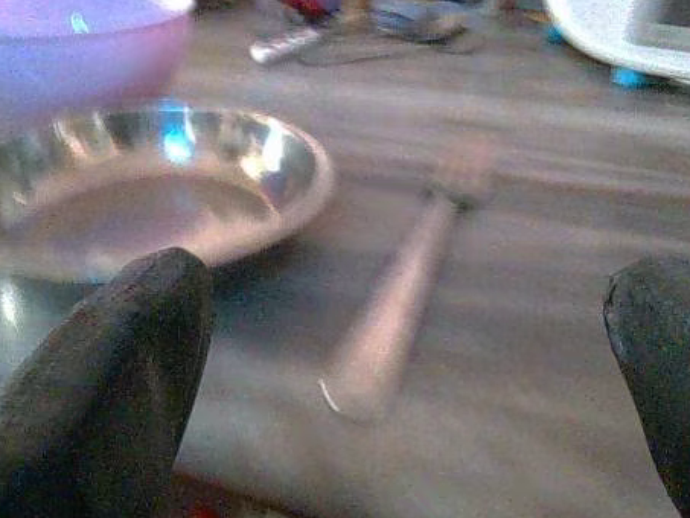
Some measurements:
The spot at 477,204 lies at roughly 25.1 centimeters from the camera.
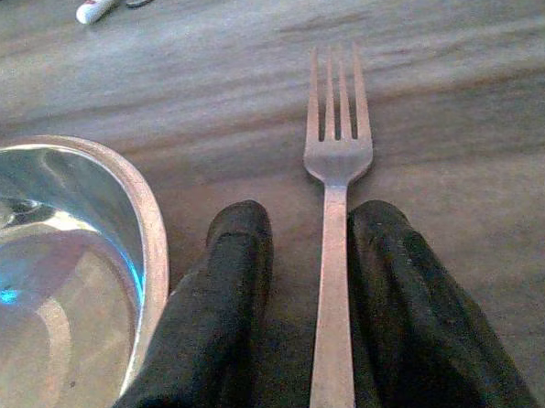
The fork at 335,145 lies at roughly 12.4 centimeters from the camera.
